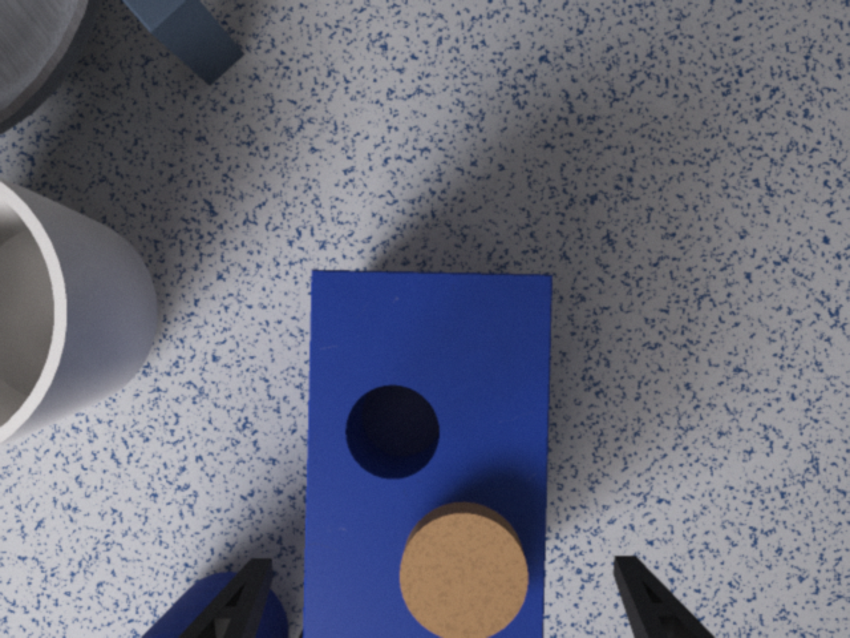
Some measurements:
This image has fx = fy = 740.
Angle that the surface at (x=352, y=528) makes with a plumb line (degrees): 90°
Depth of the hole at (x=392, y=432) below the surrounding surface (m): 0.031 metres
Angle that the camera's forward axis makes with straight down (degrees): 3°
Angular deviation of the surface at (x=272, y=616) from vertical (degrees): 0°
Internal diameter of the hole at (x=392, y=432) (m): 0.024 metres
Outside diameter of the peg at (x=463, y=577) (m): 0.030 metres
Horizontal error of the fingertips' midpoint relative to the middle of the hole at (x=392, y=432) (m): 0.027 metres
